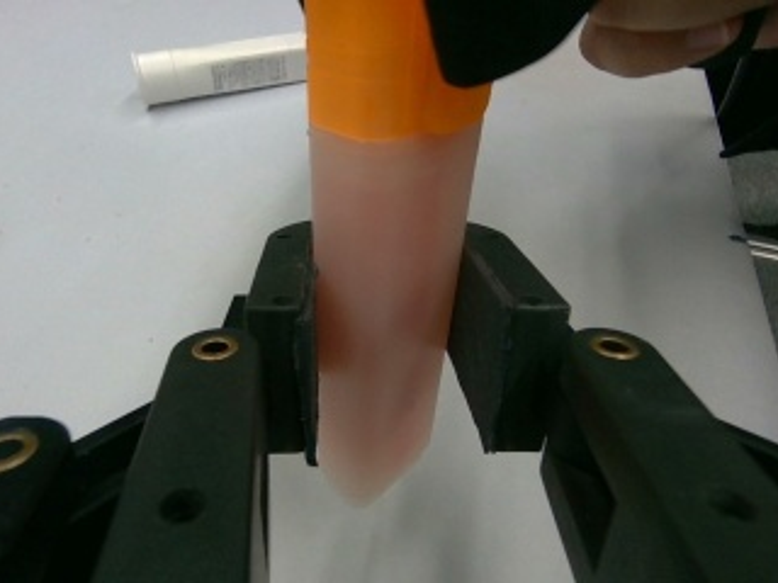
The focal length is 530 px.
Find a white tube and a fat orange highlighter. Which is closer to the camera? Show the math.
White tube: at (200, 71), depth ≈ 25.8 cm
Fat orange highlighter: at (392, 120), depth ≈ 6.8 cm
Comparison: 6.8 < 25.8
Answer: fat orange highlighter
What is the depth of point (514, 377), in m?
0.080
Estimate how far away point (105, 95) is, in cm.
27.8
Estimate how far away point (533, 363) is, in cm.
7.9
